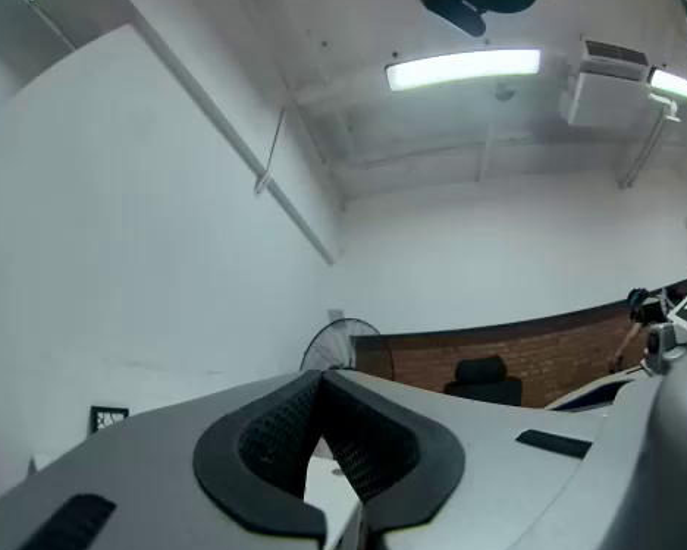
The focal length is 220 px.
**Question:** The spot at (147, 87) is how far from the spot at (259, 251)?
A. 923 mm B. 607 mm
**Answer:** A. 923 mm

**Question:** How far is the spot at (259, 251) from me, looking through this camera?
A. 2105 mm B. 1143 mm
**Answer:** B. 1143 mm

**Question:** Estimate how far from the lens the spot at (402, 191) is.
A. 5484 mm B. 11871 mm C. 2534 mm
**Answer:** C. 2534 mm

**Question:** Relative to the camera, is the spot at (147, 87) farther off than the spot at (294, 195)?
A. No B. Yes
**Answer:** A. No

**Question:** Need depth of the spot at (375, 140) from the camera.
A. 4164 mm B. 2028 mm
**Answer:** B. 2028 mm

